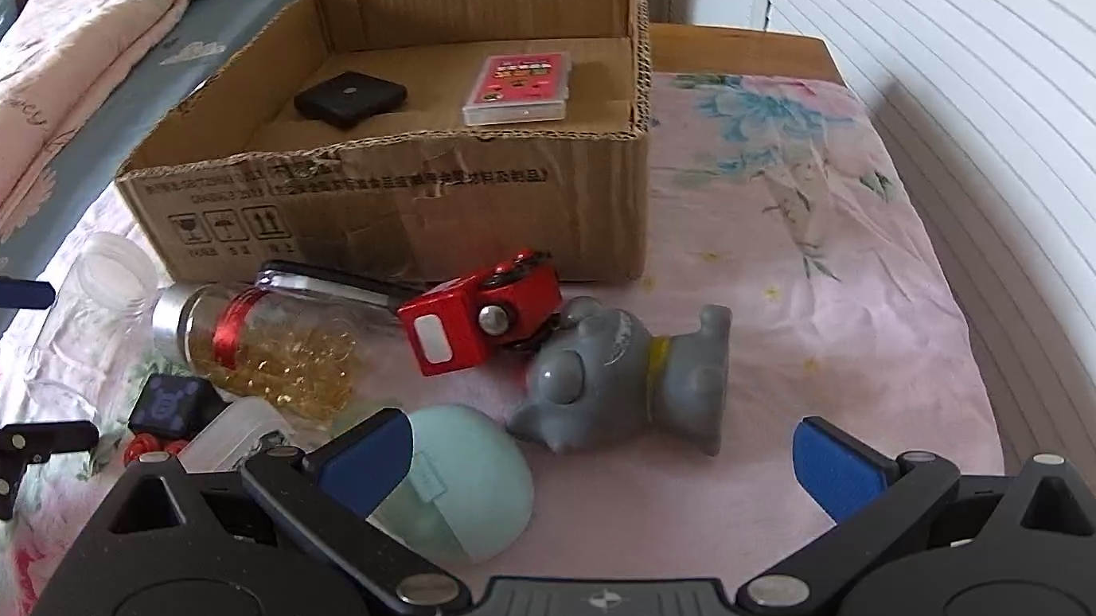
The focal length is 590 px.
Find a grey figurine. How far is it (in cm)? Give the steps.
Pixel: (605, 380)
Edge pixels: (529, 372), (726, 384)
Size in the image = sqrt((726 - 529)^2 + (384 - 372)^2) = 197 px
Physical size: about 6.4 cm
Depth = focal length * physical size / size in the image = 590 * 6.4 / 197 = 19.2 cm
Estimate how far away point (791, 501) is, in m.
0.187
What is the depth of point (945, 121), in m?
0.416
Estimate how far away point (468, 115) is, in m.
0.310
